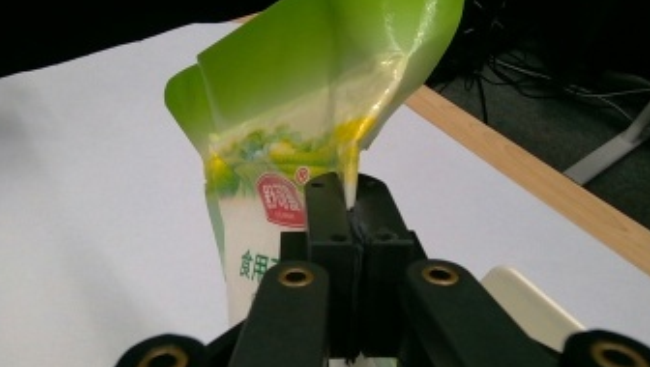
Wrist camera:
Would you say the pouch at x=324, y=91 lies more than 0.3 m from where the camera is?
No.

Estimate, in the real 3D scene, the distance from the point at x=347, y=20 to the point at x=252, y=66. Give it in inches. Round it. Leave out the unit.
2

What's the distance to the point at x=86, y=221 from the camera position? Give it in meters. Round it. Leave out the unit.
0.34

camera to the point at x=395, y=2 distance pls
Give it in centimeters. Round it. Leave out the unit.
10

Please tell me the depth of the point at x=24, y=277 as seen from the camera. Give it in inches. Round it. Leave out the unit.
12

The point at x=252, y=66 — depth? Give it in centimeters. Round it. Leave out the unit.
15

